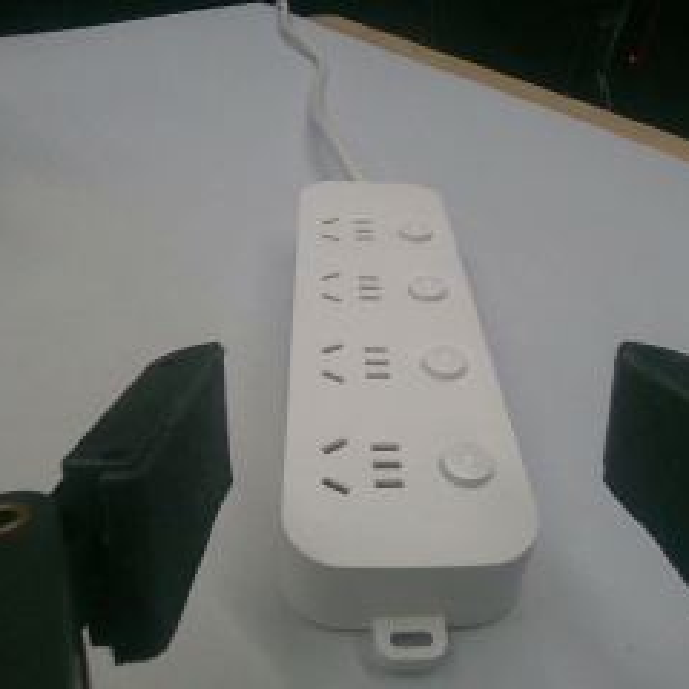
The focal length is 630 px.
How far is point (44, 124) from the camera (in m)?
0.401
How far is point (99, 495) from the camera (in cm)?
6.6
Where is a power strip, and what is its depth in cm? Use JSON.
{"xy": [406, 495], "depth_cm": 16.4}
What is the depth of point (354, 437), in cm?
17.8
